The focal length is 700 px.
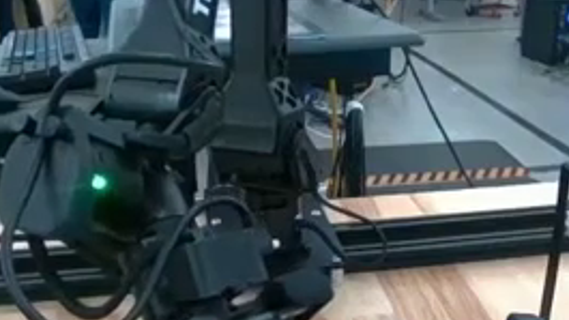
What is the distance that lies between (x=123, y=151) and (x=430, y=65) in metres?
4.65

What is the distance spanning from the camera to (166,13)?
45.7cm

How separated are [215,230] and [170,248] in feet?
0.09

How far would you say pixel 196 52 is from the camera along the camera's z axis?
0.45m

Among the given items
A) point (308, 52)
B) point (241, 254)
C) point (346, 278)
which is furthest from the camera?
point (308, 52)

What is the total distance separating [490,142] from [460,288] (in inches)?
116.79

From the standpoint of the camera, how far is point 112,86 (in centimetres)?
43.9

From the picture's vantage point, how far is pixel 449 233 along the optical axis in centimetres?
71.6

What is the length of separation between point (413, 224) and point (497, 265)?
9.7 cm

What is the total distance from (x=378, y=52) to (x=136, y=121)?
66.3 cm

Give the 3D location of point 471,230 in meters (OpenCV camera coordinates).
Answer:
(0.195, 0.075, 0.717)

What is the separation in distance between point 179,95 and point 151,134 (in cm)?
3.2

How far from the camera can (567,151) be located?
330.3cm

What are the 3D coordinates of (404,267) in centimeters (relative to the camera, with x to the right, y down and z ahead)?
(11.7, 10.5, 66.8)

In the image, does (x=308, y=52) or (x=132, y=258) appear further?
(x=308, y=52)

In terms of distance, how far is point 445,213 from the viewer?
73.8cm

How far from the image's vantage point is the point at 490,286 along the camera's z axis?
63.1 cm

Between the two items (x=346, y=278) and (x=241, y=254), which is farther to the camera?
(x=346, y=278)

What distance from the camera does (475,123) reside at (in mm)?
3760

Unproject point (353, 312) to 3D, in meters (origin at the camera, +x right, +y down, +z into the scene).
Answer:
(0.060, 0.133, 0.594)

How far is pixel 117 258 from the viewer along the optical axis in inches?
16.33

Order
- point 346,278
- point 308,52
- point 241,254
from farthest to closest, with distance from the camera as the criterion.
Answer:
point 308,52 > point 346,278 > point 241,254
